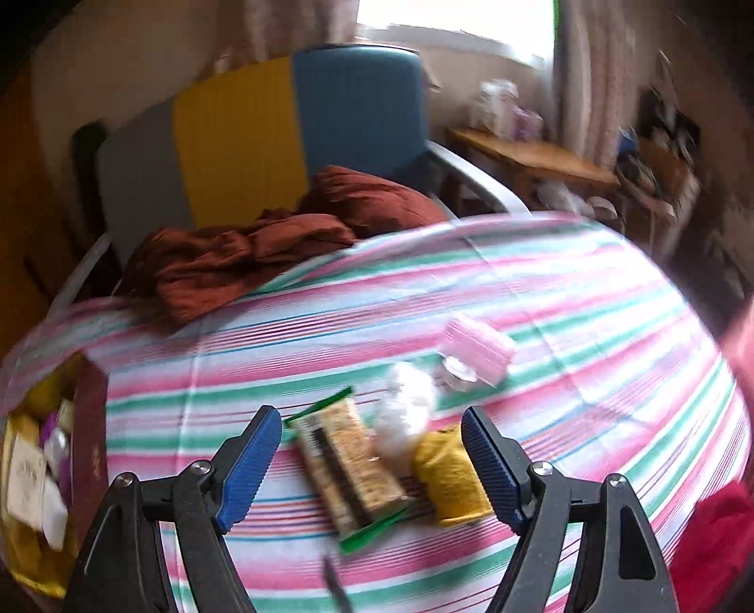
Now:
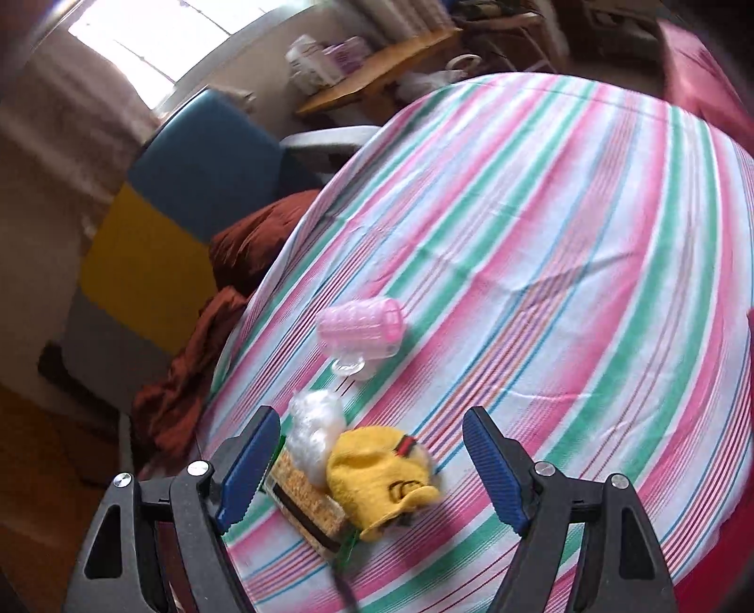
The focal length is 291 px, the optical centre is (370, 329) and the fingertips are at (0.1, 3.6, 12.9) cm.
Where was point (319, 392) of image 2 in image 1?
[420, 372]
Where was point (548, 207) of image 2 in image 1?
[622, 365]
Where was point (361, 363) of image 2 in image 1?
[473, 377]
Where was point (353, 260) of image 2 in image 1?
[478, 292]
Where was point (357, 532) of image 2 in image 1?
[402, 516]
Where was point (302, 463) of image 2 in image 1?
[389, 426]
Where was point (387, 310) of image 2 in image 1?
[513, 353]
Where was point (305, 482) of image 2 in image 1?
[364, 444]
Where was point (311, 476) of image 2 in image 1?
[389, 443]
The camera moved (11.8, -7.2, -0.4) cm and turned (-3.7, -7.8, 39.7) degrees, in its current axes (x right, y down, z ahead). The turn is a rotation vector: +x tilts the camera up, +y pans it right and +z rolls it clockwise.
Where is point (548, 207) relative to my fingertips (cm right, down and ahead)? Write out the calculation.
In image 1: (622, 365)
Lens distortion: too large to triangulate
Depth by eye ≈ 19.4 cm
Right of the camera ≈ 14.9 cm
Down from the camera ≈ -10.2 cm
Offset = (right, down, depth) - fingertips = (14.9, -10.2, 19.4) - (0.1, 3.6, 12.9) = (14.8, -13.8, 6.5) cm
Between the fingers? no
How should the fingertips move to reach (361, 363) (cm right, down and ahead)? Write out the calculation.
In image 1: (473, 377)
Lens distortion: small
Without the rotation = (473, 377) rotated by (3.7, 7.8, -39.7) degrees = (518, 267)
Disparity in x = 518 - 361 = 157 px
Pixels from centre = 518 - 370 = 148 px
Depth = (focal length * move right - pixels from centre * move ahead) / disparity = (291 * 11.8 - 148 * (-0.4)) / 157 = (3433.8 - (-59.2)) / 157 = 3493 / 157 = 22.2 cm
Right of the camera = (x - centre x) * depth / focal length = (361 - 370) * 22.2 / 291 = -0.7 cm
Down from the camera = (y - centre y) * depth / focal length = (363 - 329) * 22.2 / 291 = 2.6 cm
Offset = (right, down, depth) - fingertips = (-0.7, 2.6, 22.2) - (0.1, 3.6, 12.9) = (-0.8, -1.0, 9.3) cm
Between the fingers? no
